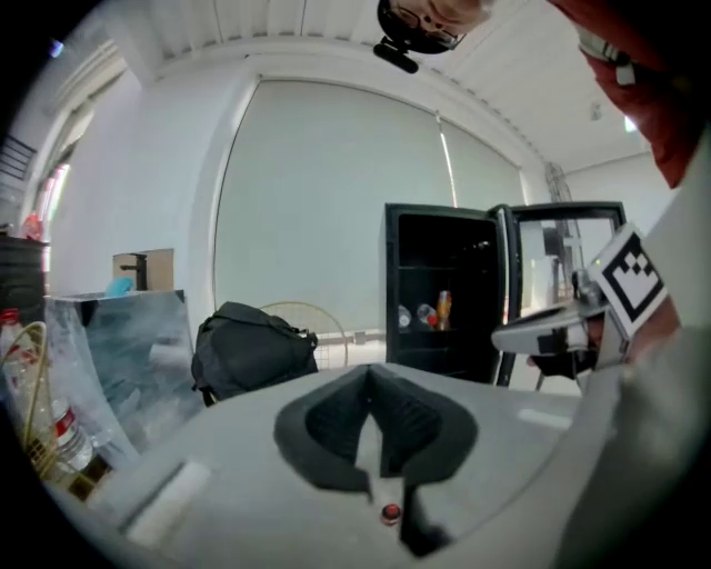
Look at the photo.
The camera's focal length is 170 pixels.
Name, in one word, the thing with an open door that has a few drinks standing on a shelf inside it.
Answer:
Fridge
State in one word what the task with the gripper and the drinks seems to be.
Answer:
Fetching
Which is nearest the camera out of the spot at (x=321, y=161) and the black bag seen at (x=254, y=348)? Reply in plain English.
Answer:
Between the black bag seen at (x=254, y=348) and the spot at (x=321, y=161), the nearer to the camera turns out to be the black bag seen at (x=254, y=348).
What's the depth of the spot at (x=402, y=171) in this frame? Reply in plain English.
Answer:
Along the camera's viewing axis, the spot at (x=402, y=171) is 1184 mm out.
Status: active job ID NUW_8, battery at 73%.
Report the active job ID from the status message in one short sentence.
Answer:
The active job ID is NUW_8.
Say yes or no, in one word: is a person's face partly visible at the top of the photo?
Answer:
Yes
